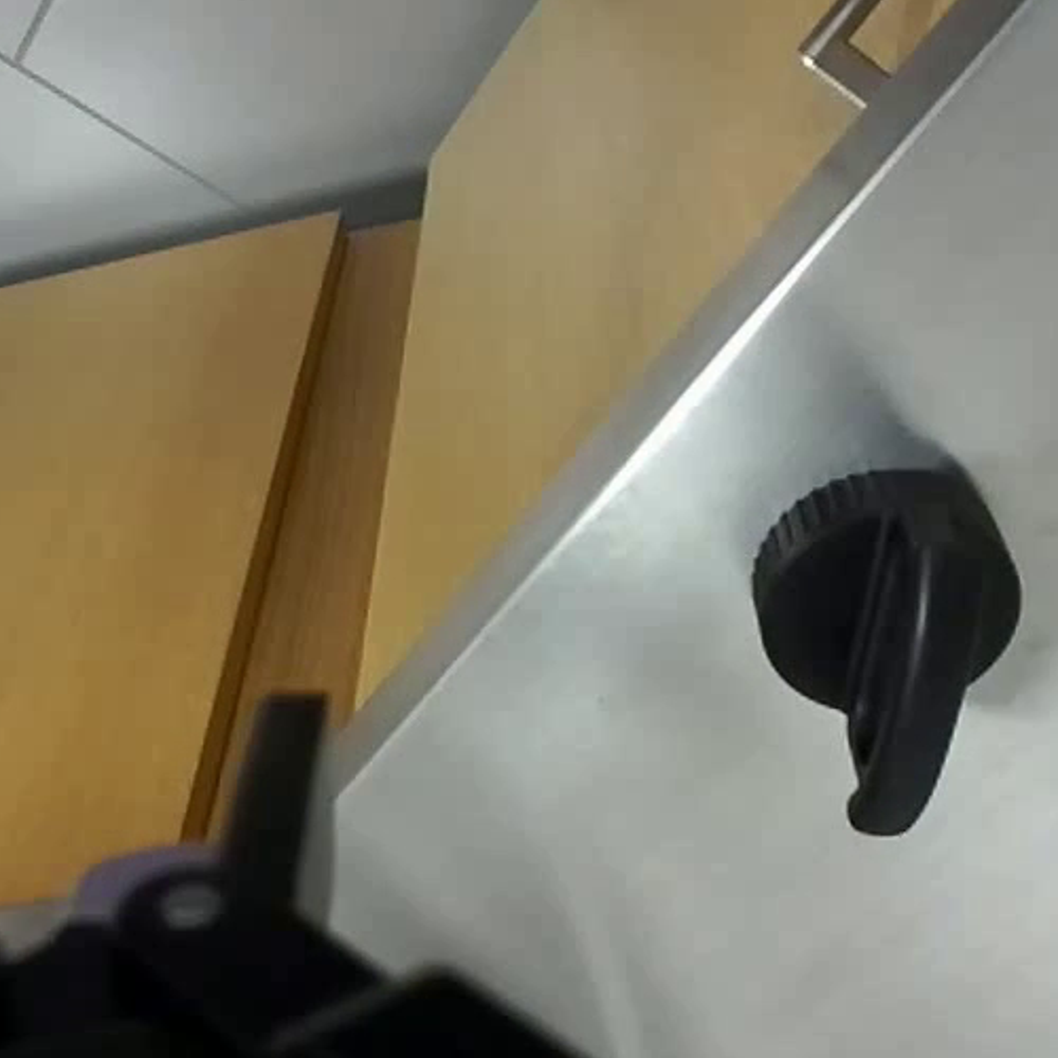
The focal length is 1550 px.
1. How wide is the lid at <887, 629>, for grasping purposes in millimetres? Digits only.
65
